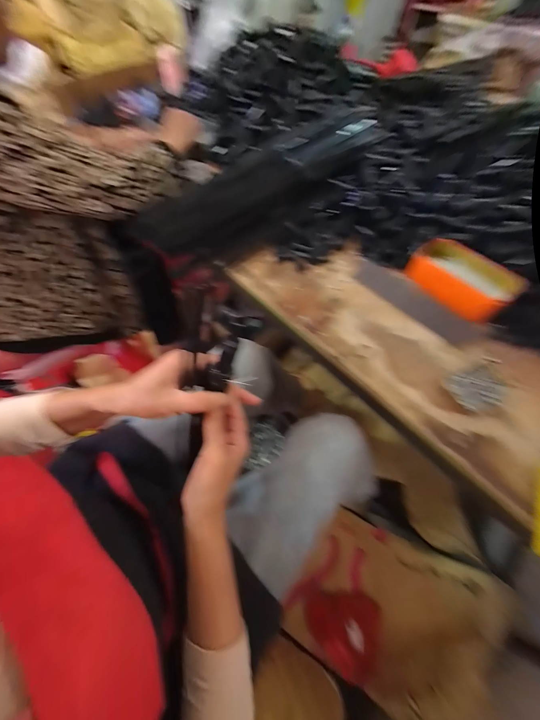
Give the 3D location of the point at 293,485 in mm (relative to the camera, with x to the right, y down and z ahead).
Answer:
(34, 181, 373)

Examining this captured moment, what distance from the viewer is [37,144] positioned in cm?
40.9

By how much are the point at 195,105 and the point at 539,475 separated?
3.654 ft

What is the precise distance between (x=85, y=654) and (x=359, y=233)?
63.8cm

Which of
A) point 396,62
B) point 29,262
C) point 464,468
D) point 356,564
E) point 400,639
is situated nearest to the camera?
point 464,468

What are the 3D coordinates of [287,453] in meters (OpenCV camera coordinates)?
(0.026, 0.147, 0.401)

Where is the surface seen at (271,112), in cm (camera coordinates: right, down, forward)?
(0.2, -63.6, 66.8)

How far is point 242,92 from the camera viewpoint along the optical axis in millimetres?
703

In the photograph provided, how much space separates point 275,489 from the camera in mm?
377

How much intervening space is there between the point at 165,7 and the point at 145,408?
235.2cm

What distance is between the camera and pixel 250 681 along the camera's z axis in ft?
0.859

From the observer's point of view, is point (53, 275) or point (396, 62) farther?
point (396, 62)

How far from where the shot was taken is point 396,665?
599mm

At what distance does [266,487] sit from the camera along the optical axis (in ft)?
1.260

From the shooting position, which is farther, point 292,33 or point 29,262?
point 292,33

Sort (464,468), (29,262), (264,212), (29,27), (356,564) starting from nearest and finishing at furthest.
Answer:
(464,468)
(264,212)
(29,262)
(356,564)
(29,27)

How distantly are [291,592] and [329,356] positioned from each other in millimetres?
828

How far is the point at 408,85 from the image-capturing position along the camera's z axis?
2.375 feet

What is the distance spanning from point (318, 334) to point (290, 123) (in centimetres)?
61.0

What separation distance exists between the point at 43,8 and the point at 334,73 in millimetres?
1821

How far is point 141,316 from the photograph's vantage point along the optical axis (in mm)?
794

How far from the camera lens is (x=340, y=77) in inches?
26.42
